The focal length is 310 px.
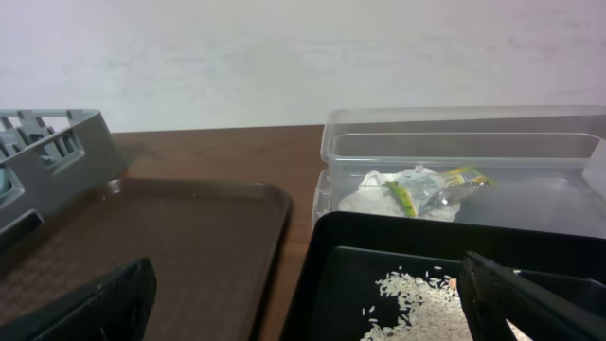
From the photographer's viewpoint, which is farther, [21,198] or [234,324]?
[21,198]

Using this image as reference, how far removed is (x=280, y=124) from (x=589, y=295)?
49.7 cm

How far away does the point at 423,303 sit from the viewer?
0.261 metres

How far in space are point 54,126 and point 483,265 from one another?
627mm

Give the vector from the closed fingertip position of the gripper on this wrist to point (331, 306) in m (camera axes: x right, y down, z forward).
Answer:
(0.028, 0.085, 0.172)

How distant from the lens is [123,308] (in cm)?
8.0

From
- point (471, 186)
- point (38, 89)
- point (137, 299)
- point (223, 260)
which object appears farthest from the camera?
point (38, 89)

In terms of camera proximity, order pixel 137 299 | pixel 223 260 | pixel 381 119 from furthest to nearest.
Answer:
pixel 381 119, pixel 223 260, pixel 137 299

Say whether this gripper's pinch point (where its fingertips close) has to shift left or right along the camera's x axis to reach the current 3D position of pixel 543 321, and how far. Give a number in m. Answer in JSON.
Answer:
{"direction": "right", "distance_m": 0.051}

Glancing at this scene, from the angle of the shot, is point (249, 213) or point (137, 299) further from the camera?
point (249, 213)

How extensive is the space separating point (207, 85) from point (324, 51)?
230 millimetres

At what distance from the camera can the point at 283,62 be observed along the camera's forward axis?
1.819 ft

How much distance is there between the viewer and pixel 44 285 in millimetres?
304

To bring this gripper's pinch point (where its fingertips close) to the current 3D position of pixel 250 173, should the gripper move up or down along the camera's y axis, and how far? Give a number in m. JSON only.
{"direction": "up", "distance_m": 0.028}

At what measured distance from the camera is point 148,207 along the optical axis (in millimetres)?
409

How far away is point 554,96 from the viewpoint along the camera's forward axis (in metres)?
0.548

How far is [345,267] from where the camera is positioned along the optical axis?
30.3 cm

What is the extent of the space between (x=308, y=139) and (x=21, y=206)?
0.409 m

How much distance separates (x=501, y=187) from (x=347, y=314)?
0.910 feet

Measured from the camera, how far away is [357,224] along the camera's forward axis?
31.0 cm

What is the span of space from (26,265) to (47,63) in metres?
0.447

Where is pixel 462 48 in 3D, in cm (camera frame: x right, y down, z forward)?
(27.6, -20.5, 51.9)

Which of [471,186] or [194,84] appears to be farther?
[194,84]

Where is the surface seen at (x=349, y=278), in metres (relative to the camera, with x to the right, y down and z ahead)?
(0.047, 0.104, 0.290)

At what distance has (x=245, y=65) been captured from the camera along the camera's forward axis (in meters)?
0.563

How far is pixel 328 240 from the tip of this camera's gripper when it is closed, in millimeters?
229

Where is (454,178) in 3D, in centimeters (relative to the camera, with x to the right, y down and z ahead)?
(17.7, 1.1, 35.3)
